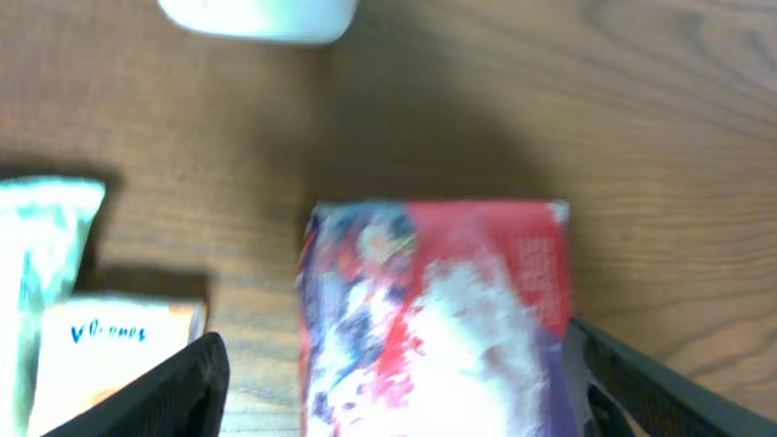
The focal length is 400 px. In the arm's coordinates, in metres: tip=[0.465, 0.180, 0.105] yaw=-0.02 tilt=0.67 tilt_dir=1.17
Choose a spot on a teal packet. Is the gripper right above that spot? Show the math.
Teal packet: pixel (50, 204)
Going straight down, the gripper lands at: (343, 336)
Gap right in the image ≈ -0.111 m
Gap up in the image ≈ 0.048 m
Image right, in the arm's axes = (cos(yaw), sin(yaw)) = (cos(-0.02), sin(-0.02)) = (1.000, -0.020)
Image up, in the arm's axes = (-sin(yaw), cos(yaw)) = (0.020, 1.000)
Move = gap right × image right + gap up × image up = -0.111 × (1.000, -0.020) + 0.048 × (0.020, 1.000) = (-0.110, 0.050) m
Target = tip + move = (0.465, 0.180) + (-0.110, 0.050) = (0.355, 0.230) m
Length of the move = √((-0.110)² + 0.050²) = 0.121 m
Lined up (within 0.02 m)? 0.121 ≥ 0.02, so no
